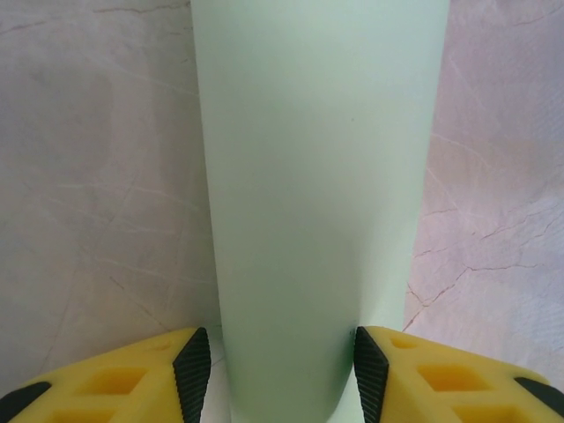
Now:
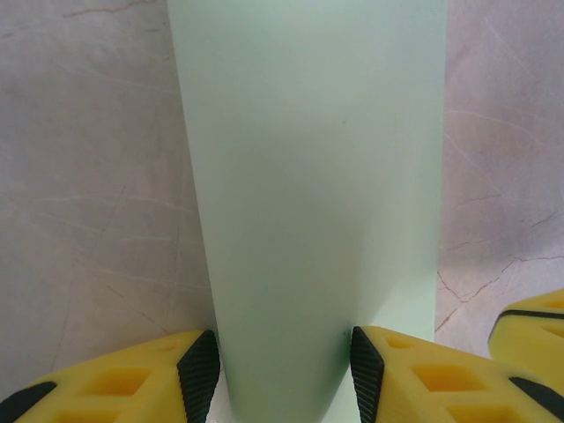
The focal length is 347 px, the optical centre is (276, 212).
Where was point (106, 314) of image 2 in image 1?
[106, 305]
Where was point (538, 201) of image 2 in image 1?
[486, 217]
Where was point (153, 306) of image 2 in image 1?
[152, 299]
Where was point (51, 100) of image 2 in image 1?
[74, 88]
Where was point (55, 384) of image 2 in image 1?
on the gripper
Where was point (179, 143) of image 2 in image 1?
[189, 140]
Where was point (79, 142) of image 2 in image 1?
[97, 131]
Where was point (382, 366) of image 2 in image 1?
on the gripper
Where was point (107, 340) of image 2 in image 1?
[104, 333]
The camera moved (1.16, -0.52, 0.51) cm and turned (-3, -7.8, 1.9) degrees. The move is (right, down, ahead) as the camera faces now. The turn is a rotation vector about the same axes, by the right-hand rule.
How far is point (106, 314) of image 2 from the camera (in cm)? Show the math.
In image 1: (106, 305)
Lens distortion: small
Corrected for the turn = (106, 305) rotated by (3, 7.8, -1.9) degrees = (166, 286)
Shift in x = 166 - 106 = 60 px
Pixels from centre = 166 - 276 = -110 px
Depth = (focal length × move right - pixels from centre × move ahead) / shift = (347 × 1.16 - (-110) × 0.51) / 60 = (402.52 - (-56.1)) / 60 = 458.62 / 60 = 7.6 cm
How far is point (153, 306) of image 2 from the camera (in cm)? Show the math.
In image 1: (152, 299)
Lens distortion: small
Corrected for the turn = (152, 299) rotated by (3, 7.8, -1.9) degrees = (207, 280)
Shift in x = 207 - 153 = 54 px
Pixels from centre = 207 - 276 = -69 px
Depth = (focal length × move right - pixels from centre × move ahead) / shift = (347 × 1.16 - (-69) × 0.51) / 54 = (402.52 - (-35.19)) / 54 = 437.71 / 54 = 8.1 cm
